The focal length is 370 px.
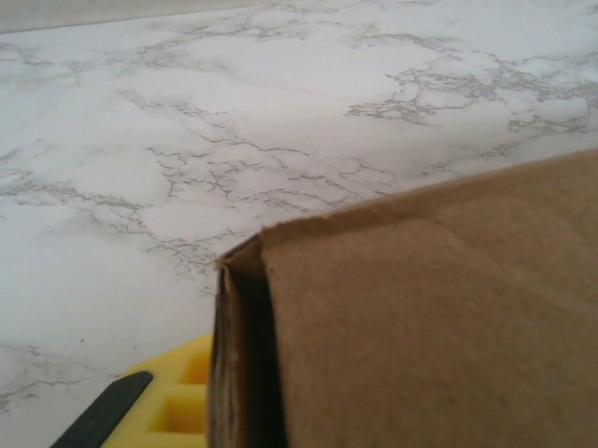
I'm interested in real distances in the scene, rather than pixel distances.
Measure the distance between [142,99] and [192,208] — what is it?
0.128m

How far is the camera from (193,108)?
296 mm

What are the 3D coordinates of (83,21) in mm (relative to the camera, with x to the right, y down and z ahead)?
(-227, -213, 384)

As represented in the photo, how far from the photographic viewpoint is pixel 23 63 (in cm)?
34.5

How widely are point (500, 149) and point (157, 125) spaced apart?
256 mm

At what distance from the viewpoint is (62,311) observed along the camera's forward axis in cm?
21.3

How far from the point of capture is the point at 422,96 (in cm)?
28.5

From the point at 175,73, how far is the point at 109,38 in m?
0.099

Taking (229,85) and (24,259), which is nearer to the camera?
(24,259)

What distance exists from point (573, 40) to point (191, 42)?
13.29 inches

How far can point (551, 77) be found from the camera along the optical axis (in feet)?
0.942

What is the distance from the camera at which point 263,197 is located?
0.246 m

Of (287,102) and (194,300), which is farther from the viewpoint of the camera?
(287,102)

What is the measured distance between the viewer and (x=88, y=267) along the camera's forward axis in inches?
8.93

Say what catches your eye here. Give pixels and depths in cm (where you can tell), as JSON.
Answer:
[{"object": "paper box", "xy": [420, 327]}, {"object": "table", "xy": [280, 93], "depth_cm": 29.8}]

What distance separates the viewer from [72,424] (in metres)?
0.178

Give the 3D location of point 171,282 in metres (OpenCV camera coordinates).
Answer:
(-0.075, 0.036, 0.218)

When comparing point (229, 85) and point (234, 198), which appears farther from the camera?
point (229, 85)
